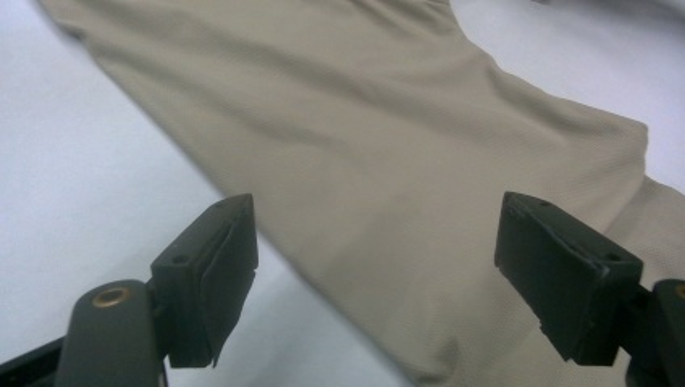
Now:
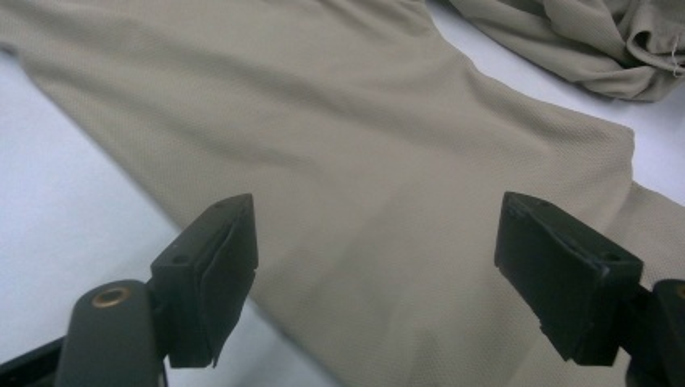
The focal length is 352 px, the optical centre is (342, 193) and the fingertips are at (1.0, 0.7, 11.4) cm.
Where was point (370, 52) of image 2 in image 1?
[398, 48]
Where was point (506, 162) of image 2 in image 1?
[523, 152]
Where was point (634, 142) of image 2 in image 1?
[647, 137]
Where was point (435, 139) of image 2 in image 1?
[457, 129]
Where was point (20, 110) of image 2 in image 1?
[85, 86]
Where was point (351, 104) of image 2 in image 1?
[380, 94]
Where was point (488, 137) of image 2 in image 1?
[507, 129]
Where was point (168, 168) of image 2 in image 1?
[213, 141]
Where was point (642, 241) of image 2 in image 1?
[653, 230]
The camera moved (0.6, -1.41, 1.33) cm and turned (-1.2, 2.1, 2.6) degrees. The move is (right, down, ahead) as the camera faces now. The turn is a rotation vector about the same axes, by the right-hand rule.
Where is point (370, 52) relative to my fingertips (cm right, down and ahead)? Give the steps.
Same point in image 1: (398, 48)
Lens distortion: small
With the camera's turn undone = (398, 48) rotated by (1.2, -2.1, -2.6) degrees = (378, 38)
Parallax in y = 38 - 52 = -14 px
Pixels from centre = 38 - 193 = -155 px
Depth = (focal length * move down - pixels from centre * move ahead) / parallax = (352 * (-1.41) - (-155) * 1.33) / (-14) = (-496.32 - (-206.15)) / (-14) = -290.17 / (-14) = 20.7 cm
Right of the camera = (x - centre x) * depth / focal length = (370 - 342) * 20.7 / 352 = 1.6 cm
Down from the camera = (y - centre y) * depth / focal length = (52 - 193) * 20.7 / 352 = -8.3 cm
From the fingertips = (right, down, depth) - fingertips = (1.6, -8.3, 20.7) - (1.0, 0.7, 11.4) = (0.6, -9.0, 9.3) cm
If I closed now, would that point be between the fingertips? no
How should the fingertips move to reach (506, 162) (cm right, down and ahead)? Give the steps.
Same point in image 1: (523, 152)
Lens distortion: small
With the camera's turn undone = (523, 152) rotated by (1.2, -2.1, -2.6) degrees = (505, 138)
Parallax in y = 138 - 162 = -24 px
Pixels from centre = 138 - 193 = -55 px
Depth = (focal length * move down - pixels from centre * move ahead) / parallax = (352 * (-1.41) - (-55) * 1.33) / (-24) = (-496.32 - (-73.15)) / (-24) = -423.17 / (-24) = 17.6 cm
Right of the camera = (x - centre x) * depth / focal length = (506 - 342) * 17.6 / 352 = 8.2 cm
Down from the camera = (y - centre y) * depth / focal length = (162 - 193) * 17.6 / 352 = -1.6 cm
From the fingertips = (right, down, depth) - fingertips = (8.2, -1.6, 17.6) - (1.0, 0.7, 11.4) = (7.2, -2.3, 6.2) cm
If I closed now, would that point be between the fingertips? no
